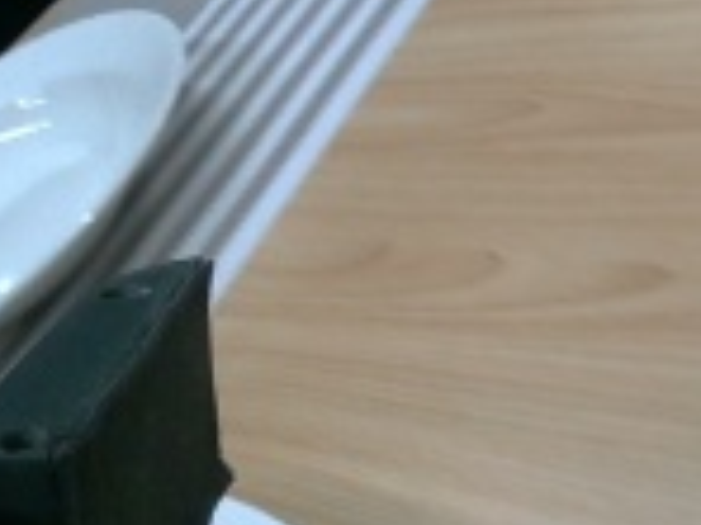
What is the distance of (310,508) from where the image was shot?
0.253 meters

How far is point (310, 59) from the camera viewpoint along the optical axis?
0.419 m

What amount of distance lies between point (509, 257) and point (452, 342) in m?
0.030

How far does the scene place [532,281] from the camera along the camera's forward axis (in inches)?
10.53

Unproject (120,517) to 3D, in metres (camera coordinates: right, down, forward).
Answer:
(-0.017, 0.019, 0.078)

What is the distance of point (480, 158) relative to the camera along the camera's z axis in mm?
316

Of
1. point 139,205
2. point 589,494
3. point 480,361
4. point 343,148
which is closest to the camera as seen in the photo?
point 589,494

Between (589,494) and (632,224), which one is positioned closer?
(589,494)

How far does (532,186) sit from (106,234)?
0.603ft

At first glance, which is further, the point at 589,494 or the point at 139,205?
the point at 139,205

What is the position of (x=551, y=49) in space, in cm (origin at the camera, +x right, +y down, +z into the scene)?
(6.7, -7.1, 33.7)

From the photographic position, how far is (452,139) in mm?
331

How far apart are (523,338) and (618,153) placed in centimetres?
6.6

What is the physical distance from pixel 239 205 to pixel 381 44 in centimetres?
8.6

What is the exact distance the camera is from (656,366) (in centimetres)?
22.8

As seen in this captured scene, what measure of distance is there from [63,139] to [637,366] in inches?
12.19

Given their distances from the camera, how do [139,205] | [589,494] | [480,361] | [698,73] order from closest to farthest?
[589,494] → [480,361] → [698,73] → [139,205]

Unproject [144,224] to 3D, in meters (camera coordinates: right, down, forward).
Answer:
(-0.076, -0.014, 0.394)

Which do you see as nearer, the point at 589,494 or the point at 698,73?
the point at 589,494

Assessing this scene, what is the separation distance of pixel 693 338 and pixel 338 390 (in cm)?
9.6

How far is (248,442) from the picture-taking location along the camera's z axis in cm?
28.2

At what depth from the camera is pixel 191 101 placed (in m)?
0.449

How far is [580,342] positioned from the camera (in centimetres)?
24.5
